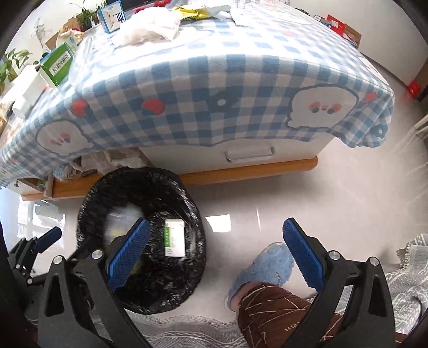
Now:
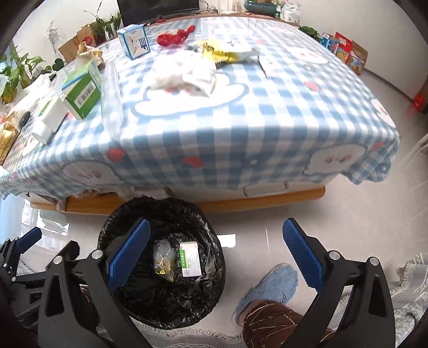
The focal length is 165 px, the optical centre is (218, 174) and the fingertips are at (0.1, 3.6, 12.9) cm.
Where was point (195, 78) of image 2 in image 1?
[157, 26]
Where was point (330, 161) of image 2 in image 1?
[316, 109]
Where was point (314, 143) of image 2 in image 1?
[291, 78]
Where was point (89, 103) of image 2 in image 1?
[63, 71]
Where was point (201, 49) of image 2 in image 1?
[173, 11]
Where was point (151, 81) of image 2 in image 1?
[120, 41]
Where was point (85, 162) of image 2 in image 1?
[54, 123]
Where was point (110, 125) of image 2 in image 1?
[76, 81]
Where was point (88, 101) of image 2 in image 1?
[62, 69]
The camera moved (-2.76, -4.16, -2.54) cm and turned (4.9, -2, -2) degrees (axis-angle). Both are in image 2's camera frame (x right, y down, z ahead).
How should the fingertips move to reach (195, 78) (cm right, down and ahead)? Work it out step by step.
Same point in image 1: (157, 26)
Lens distortion: too large to triangulate
Estimated depth ~ 14.2 cm
Right of the camera ~ -2.3 cm
Down from the camera ~ -9.4 cm
Offset = (right, down, depth) - fingertips = (-2.3, -9.4, 14.2) - (0.1, 3.6, 12.9) = (-2.4, -13.0, 1.3) cm
Between the fingers? no
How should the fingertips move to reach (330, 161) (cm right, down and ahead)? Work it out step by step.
Same point in image 1: (316, 109)
Lens distortion: too large to triangulate
Estimated depth ~ 18.9 cm
Right of the camera ~ 15.4 cm
Down from the camera ~ -1.8 cm
Offset = (right, down, depth) - fingertips = (15.4, -1.8, 18.9) - (0.1, 3.6, 12.9) = (15.3, -5.4, 6.0) cm
Between the fingers? no
